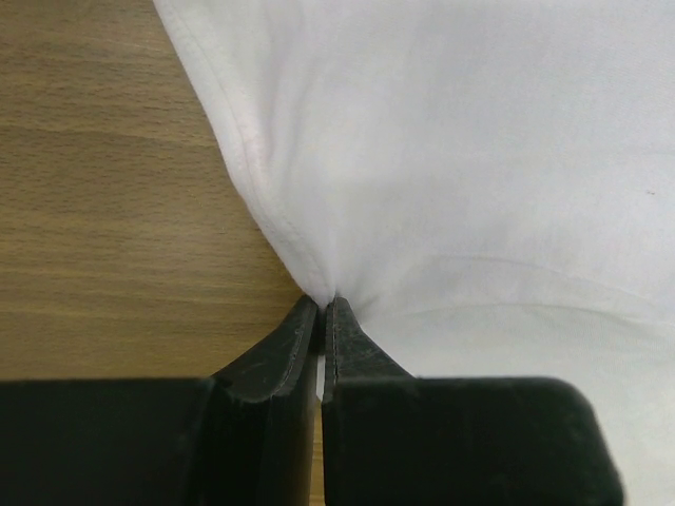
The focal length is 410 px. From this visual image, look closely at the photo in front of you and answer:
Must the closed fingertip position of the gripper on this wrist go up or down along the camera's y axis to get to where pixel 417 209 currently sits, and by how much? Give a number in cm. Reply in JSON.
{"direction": "up", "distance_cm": 3.3}

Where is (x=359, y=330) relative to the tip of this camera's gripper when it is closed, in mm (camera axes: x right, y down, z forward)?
(11, 2, -44)

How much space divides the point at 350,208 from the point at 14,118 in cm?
10.6

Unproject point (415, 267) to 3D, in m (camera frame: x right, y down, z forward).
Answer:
(0.026, 0.003, 0.144)

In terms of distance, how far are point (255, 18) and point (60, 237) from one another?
0.317 feet

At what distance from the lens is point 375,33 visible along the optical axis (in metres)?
0.114

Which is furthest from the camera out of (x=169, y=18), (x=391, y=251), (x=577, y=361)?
(x=577, y=361)

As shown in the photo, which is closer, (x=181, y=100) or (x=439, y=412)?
(x=439, y=412)

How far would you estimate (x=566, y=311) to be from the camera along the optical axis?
0.504 feet

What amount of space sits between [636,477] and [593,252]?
0.129 m

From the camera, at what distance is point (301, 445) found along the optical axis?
0.290 ft

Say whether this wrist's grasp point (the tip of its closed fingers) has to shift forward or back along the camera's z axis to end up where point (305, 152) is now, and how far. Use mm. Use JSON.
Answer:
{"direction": "back", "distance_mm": 22}

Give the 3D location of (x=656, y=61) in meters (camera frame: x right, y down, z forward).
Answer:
(0.092, -0.058, 0.119)

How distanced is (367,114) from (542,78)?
0.172 feet

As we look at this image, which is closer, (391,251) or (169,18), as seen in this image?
(169,18)

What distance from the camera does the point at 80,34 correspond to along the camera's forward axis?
115 mm

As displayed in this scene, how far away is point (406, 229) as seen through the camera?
0.139m

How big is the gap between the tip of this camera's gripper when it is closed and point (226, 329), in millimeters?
39

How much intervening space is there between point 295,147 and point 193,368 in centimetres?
9.6

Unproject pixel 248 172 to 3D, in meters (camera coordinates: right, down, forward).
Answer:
(-0.029, -0.027, 0.129)

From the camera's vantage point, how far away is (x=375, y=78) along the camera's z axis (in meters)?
0.120

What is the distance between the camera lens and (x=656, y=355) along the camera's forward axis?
0.164 metres

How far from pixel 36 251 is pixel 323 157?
10.4 centimetres

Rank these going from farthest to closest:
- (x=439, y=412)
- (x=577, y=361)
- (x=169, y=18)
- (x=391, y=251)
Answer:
1. (x=577, y=361)
2. (x=391, y=251)
3. (x=169, y=18)
4. (x=439, y=412)

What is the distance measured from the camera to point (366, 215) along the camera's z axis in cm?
13.7

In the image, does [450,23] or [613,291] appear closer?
[450,23]

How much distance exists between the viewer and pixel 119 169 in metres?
0.130
